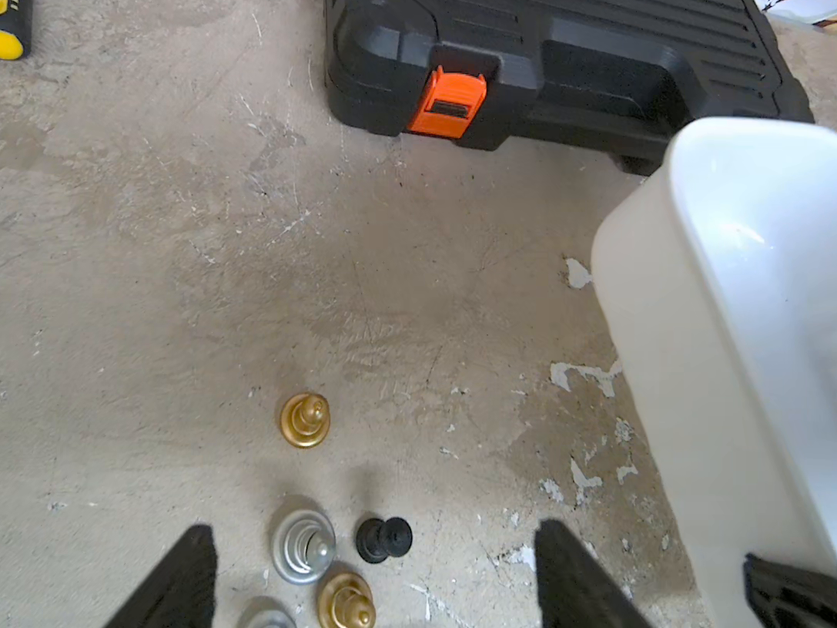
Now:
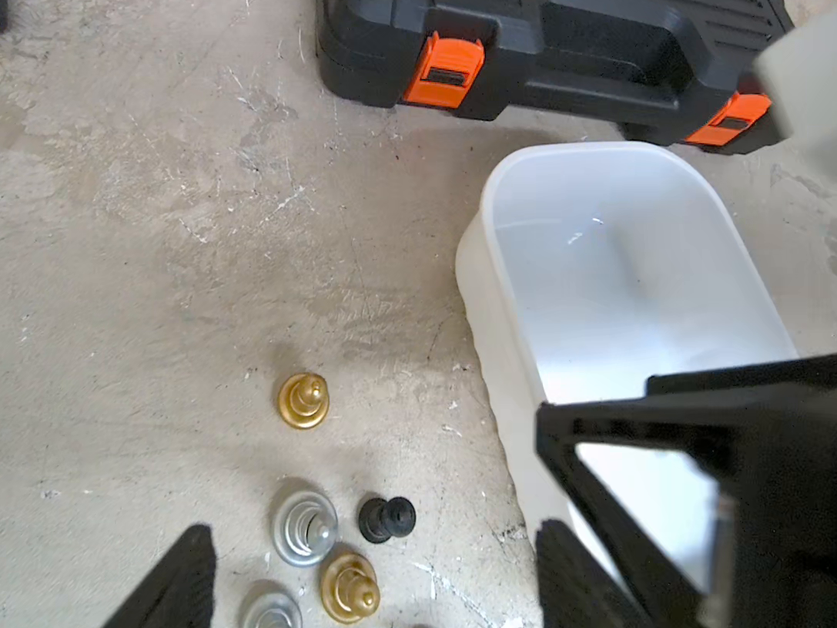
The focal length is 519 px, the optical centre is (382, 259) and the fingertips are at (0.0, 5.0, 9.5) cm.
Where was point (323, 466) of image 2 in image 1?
[322, 485]
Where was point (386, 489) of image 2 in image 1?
[384, 510]
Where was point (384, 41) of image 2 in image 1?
[390, 74]
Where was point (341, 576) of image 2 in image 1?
[338, 595]
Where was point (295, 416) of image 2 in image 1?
[296, 435]
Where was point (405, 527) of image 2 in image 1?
[401, 547]
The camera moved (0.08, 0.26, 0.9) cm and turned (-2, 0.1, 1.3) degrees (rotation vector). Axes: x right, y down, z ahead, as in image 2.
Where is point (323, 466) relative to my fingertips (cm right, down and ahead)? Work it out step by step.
Same point in image 1: (322, 485)
Lens distortion: small
Without the rotation = (322, 485) rotated by (2, -0.1, -1.3) degrees = (327, 465)
Parallax in x = 327 − 323 = 4 px, too small to triangulate
Depth by eye ≈ 25.2 cm
Right of the camera ≈ -2.9 cm
Down from the camera ≈ 9.4 cm
Offset = (right, down, depth) − fingertips = (-2.9, 9.4, 25.2) − (0.0, 5.0, 9.5) = (-2.9, 4.4, 15.7) cm
Between the fingers? no
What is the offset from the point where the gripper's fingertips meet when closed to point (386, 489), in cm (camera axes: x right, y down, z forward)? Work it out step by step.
Same point in image 1: (384, 510)
Lens distortion: small
Without the rotation = (384, 510) rotated by (2, -0.1, -1.3) degrees = (388, 488)
Parallax in x = 388 − 386 = 2 px, too small to triangulate
Depth by eye ≈ 25.6 cm
Right of the camera ≈ 0.2 cm
Down from the camera ≈ 10.7 cm
Offset = (right, down, depth) − fingertips = (0.2, 10.7, 25.6) − (0.0, 5.0, 9.5) = (0.2, 5.7, 16.1) cm
Between the fingers? no
